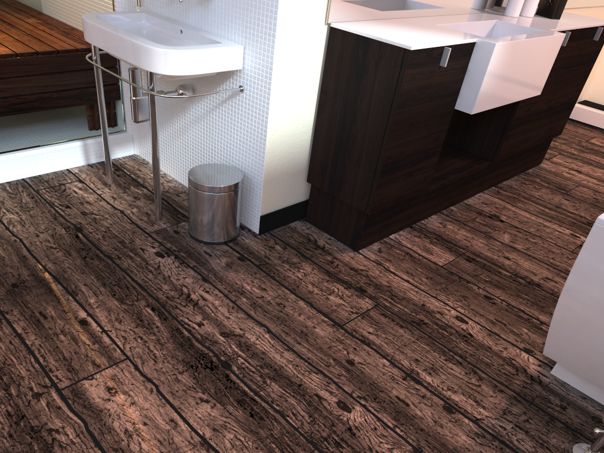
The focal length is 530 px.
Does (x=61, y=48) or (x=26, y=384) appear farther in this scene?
(x=61, y=48)

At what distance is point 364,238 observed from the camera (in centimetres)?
223

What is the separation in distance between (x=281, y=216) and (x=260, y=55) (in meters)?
0.71

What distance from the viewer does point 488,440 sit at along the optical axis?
1.49 metres

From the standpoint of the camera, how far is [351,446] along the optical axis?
4.68 feet

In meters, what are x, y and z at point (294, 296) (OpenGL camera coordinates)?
(-0.03, -0.26, -1.94)

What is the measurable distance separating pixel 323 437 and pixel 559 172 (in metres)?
2.57

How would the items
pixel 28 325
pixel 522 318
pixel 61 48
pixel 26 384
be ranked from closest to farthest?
pixel 26 384 < pixel 28 325 < pixel 522 318 < pixel 61 48

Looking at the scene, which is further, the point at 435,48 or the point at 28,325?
the point at 435,48

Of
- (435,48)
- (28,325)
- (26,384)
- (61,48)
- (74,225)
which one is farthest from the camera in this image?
(61,48)

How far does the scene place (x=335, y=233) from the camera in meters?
2.31

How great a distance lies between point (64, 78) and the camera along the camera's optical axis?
2428mm

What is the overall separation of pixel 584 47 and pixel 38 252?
2.80m

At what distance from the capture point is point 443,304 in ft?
6.55

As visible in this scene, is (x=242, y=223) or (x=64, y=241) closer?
(x=64, y=241)

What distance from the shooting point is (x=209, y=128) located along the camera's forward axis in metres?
2.27

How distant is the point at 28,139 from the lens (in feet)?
8.01

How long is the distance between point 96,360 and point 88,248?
2.01 ft

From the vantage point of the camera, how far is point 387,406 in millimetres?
1552

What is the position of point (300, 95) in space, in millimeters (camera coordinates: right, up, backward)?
(-5, 501, -2037)

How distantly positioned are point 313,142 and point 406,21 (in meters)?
0.61

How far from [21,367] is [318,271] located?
3.54ft

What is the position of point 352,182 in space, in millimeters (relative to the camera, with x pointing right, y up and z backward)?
(204, 176, -2110)
